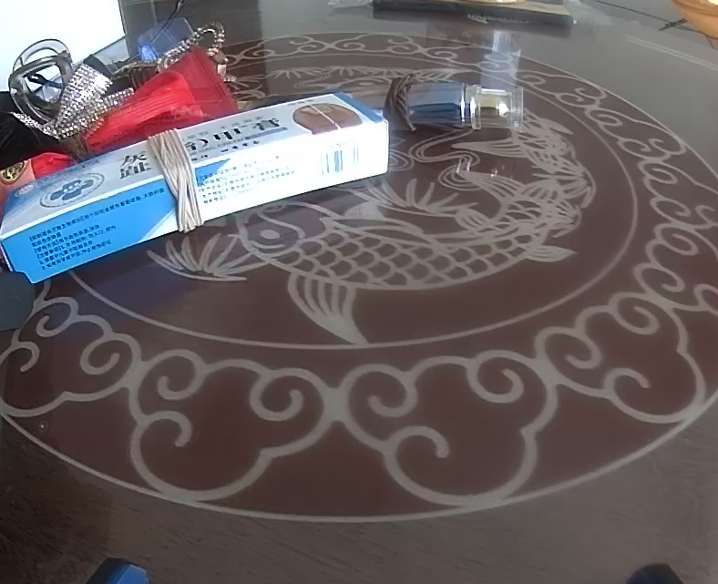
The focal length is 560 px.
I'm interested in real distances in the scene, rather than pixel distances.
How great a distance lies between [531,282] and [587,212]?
0.172 feet

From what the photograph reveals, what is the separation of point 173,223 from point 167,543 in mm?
112

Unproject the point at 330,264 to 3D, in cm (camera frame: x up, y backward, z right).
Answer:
(0.9, -18.1, -0.9)

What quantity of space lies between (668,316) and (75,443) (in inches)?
7.16

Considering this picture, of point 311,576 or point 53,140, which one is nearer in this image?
point 311,576

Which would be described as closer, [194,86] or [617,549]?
[617,549]

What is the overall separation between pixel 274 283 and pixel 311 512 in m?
0.078

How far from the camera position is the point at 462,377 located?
146 mm

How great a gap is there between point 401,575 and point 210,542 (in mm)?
44

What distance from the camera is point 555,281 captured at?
173 mm

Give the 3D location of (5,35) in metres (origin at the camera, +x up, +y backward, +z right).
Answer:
(0.192, -0.306, -0.241)

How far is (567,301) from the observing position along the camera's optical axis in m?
0.167

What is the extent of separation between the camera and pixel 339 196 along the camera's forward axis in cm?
21.0

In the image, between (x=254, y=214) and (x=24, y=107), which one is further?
(x=24, y=107)

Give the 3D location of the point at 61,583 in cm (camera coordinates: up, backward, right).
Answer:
(-6.4, -10.6, -7.2)

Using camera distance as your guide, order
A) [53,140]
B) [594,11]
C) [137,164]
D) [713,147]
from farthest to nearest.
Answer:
[594,11] > [713,147] > [53,140] > [137,164]

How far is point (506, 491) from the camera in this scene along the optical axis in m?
0.121

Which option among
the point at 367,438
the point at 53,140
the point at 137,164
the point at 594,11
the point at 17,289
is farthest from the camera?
the point at 594,11

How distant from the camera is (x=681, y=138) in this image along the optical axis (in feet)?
0.858

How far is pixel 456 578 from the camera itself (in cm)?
10.6

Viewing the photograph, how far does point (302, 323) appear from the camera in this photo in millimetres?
162

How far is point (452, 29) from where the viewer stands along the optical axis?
373 mm

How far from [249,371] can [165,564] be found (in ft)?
0.187
